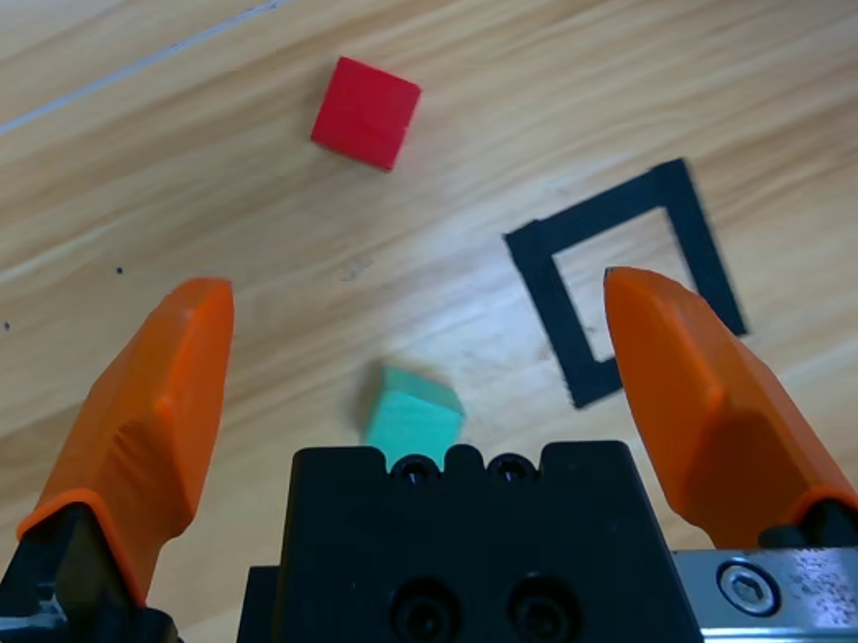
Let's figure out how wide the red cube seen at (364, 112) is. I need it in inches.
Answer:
It measures about 1.6 inches.
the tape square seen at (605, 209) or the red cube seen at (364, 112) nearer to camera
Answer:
The red cube is nearer.
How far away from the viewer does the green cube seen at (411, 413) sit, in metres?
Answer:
Close to 0.302 metres.
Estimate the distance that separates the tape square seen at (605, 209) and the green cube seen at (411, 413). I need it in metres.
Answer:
~0.145 metres
